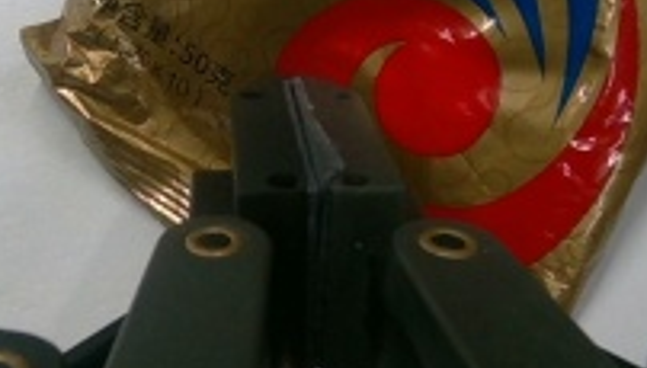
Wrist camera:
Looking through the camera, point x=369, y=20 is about 9 cm away.
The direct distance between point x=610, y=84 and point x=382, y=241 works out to 4 cm.
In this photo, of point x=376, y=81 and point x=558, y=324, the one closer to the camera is point x=558, y=324.
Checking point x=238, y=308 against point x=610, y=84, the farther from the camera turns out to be point x=610, y=84.
